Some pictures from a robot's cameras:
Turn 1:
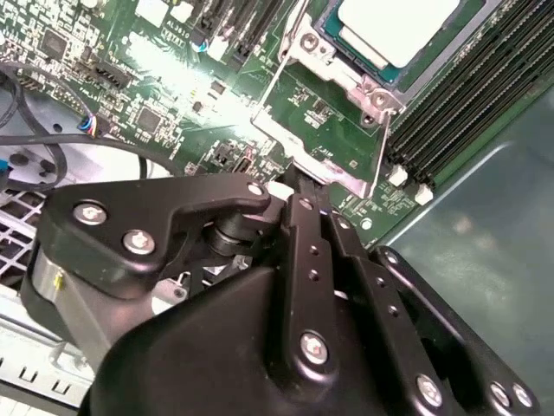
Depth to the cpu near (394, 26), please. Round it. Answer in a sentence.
In this image, the depth of the cpu near (394, 26) is roughly 6 inches.
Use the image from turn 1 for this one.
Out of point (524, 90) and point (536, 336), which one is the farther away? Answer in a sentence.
Between point (524, 90) and point (536, 336), the greater distance from the camera belongs to point (536, 336).
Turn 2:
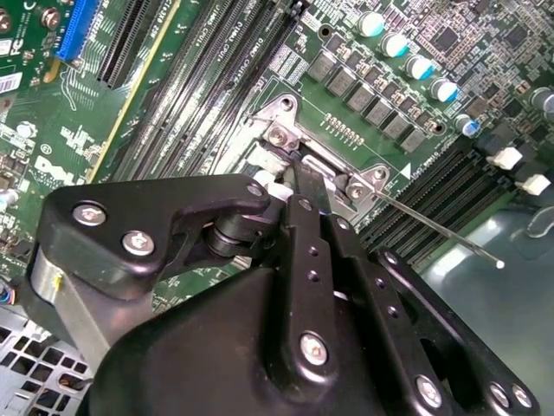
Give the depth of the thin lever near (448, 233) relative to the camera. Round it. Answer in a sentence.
The distance between the lens and the thin lever near (448, 233) is 7 inches.
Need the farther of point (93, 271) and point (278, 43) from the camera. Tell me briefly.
For point (93, 271) versus point (278, 43), the deeper object is point (278, 43).
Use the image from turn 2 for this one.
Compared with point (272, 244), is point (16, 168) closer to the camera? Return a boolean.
False
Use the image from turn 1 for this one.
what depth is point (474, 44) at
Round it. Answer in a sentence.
The distance between the camera and point (474, 44) comes out to 7 inches.
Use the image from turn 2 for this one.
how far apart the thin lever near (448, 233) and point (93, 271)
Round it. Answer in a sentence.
A string stretched from the thin lever near (448, 233) to point (93, 271) would measure 7 inches.
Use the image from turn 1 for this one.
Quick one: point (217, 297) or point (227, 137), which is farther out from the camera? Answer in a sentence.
Between point (217, 297) and point (227, 137), the one that lies farther from the camera is point (227, 137).
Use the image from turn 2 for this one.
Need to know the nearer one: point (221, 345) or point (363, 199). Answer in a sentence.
Comparing point (221, 345) with point (363, 199), the nearer to the camera is point (221, 345).
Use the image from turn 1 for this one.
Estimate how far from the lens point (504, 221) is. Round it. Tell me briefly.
Measured from the camera, point (504, 221) is 7 inches away.
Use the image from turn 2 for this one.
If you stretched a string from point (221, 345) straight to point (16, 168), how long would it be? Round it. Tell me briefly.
Straight-line distance, point (221, 345) to point (16, 168): 7 inches.
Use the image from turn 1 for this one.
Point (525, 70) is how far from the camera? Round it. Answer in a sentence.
The distance between the camera and point (525, 70) comes out to 7 inches.
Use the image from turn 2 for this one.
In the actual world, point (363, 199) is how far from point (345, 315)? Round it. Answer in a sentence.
Taking depth into account, point (363, 199) and point (345, 315) are 3 inches apart.
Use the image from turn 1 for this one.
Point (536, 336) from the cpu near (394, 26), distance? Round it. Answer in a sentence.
Going straight from point (536, 336) to the cpu near (394, 26) covers 11 inches.
